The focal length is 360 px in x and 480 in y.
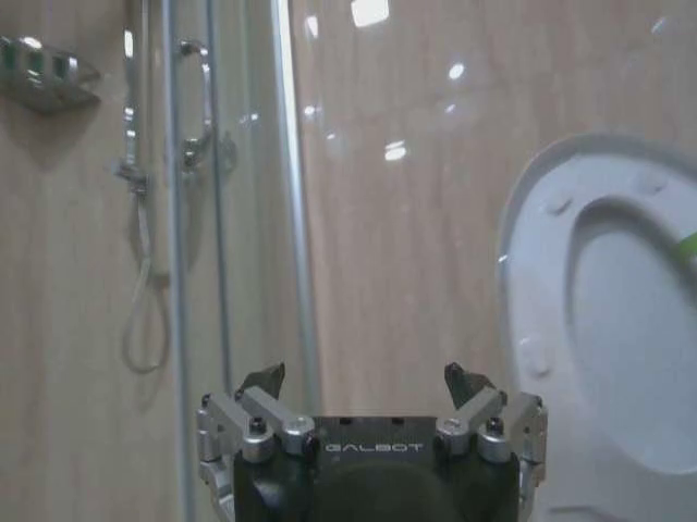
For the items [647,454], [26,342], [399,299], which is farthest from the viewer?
[26,342]

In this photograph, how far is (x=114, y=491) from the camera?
101.0cm

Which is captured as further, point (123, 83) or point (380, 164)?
point (123, 83)

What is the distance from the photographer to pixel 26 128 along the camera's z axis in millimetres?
1109

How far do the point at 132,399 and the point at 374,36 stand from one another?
105.1cm

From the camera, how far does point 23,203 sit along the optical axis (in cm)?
107.6

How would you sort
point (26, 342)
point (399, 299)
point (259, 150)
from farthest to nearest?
point (26, 342)
point (399, 299)
point (259, 150)

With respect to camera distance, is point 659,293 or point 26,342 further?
point 26,342

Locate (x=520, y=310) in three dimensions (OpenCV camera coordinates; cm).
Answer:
(25.8, 5.2, 53.4)

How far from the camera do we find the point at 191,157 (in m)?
0.57

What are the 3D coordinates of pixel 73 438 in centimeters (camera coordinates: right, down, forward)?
(-82.9, 39.0, 104.8)

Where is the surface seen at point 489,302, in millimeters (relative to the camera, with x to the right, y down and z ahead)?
(335, 69, 849)

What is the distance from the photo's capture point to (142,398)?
1.02 m

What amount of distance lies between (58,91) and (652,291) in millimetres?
1542

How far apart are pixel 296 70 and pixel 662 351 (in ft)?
3.13

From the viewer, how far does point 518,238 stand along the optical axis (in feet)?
1.94

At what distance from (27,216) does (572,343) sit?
145.8 cm

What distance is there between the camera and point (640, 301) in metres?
0.55

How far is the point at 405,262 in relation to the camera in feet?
2.95

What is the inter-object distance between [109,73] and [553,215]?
1323 mm

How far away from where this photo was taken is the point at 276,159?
2.947 feet

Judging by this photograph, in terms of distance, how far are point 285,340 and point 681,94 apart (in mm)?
1017

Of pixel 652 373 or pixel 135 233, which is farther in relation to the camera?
pixel 135 233
